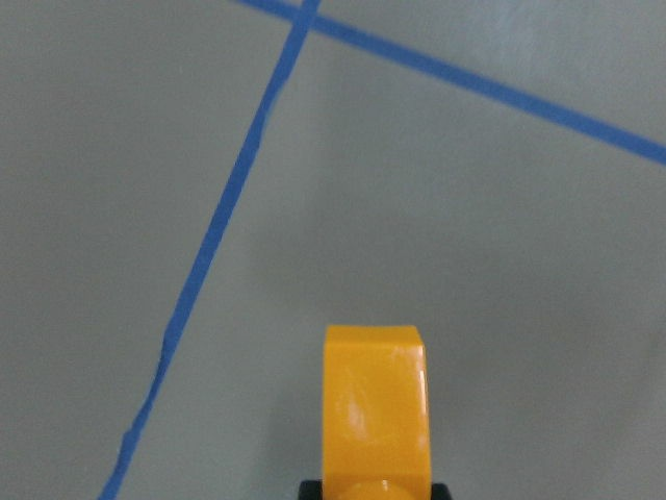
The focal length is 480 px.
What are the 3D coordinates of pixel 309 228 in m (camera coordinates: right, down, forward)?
(-0.014, -0.011, 0.274)

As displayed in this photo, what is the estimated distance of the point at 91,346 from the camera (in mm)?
280

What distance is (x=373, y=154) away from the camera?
27.3 centimetres

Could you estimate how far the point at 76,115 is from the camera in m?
0.285

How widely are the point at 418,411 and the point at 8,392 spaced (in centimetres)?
25.9

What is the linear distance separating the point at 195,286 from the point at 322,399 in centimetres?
9.7

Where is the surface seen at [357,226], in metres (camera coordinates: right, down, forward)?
(0.013, -0.012, 0.272)

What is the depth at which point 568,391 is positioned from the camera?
26.2 cm

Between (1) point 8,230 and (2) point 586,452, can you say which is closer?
(2) point 586,452

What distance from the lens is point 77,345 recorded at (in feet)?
0.922

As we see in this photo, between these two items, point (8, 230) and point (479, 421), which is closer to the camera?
point (479, 421)

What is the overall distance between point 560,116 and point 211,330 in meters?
0.230

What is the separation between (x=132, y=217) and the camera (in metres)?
0.281

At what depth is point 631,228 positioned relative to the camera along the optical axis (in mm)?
262

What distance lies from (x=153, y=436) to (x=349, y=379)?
0.180 meters

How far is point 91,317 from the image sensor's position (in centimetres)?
28.1

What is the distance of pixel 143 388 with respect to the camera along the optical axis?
0.911 ft

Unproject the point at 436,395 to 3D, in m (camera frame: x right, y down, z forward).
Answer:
(0.057, 0.081, 0.267)

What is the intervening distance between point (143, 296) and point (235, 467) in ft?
0.364

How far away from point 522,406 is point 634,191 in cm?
13.3
